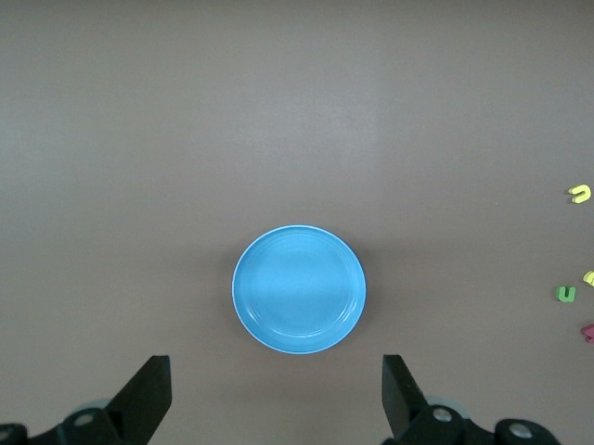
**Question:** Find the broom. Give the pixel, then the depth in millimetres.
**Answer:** not in view

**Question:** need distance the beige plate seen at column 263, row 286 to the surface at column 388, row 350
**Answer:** not in the image

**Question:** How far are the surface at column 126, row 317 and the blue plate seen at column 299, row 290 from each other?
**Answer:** 281 mm

